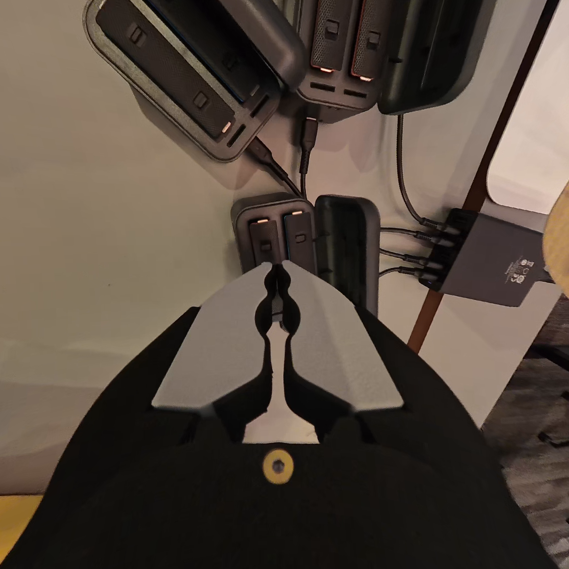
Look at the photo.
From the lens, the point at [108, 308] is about 19 cm away.
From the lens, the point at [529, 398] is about 166 cm away.
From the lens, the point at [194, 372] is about 7 cm away.
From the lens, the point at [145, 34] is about 10 cm away.
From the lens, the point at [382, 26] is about 12 cm away.
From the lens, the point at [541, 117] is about 21 cm away.
